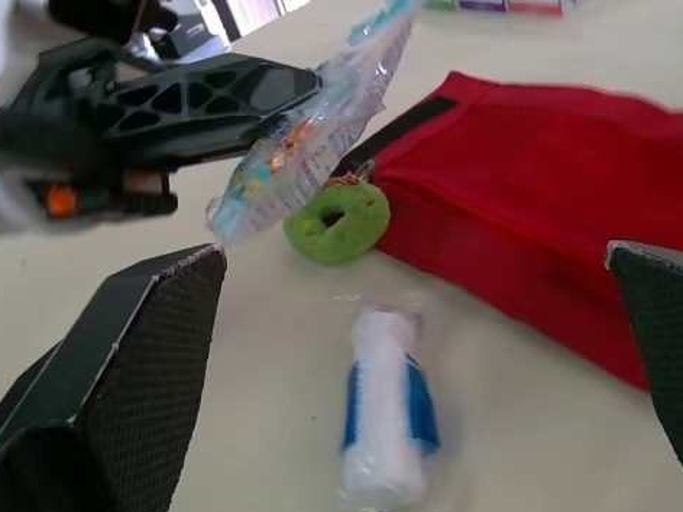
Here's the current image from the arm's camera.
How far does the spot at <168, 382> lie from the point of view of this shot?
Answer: 76 mm.
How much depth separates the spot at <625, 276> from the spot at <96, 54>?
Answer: 100 mm.
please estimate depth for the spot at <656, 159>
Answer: 303 mm.
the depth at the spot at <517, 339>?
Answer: 262 mm.
